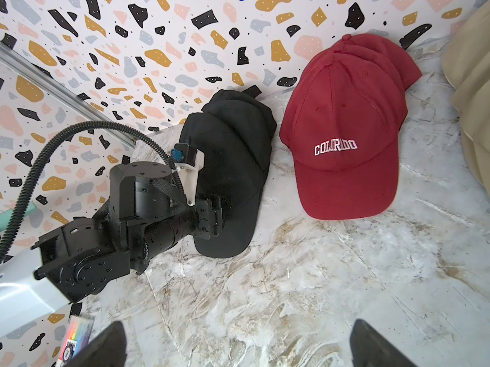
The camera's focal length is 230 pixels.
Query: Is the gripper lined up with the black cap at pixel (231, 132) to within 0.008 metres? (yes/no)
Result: no
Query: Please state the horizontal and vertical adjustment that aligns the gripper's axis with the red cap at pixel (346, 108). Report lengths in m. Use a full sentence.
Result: You point straight at the red cap at pixel (346, 108) after moving 0.164 metres right and 0.053 metres up.
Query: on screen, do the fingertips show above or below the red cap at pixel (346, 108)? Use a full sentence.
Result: The fingertips appear below the red cap at pixel (346, 108) in the picture.
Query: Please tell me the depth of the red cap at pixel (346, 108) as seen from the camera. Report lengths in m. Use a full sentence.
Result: The z-distance from the camera to the red cap at pixel (346, 108) is 0.353 metres.
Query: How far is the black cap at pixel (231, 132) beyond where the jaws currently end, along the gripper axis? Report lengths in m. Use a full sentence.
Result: The approach depth from the fingertips to the black cap at pixel (231, 132) is about 0.385 metres.
